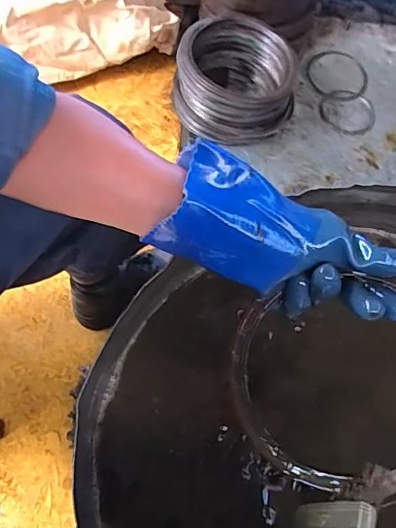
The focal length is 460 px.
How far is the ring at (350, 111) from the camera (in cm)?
97.4
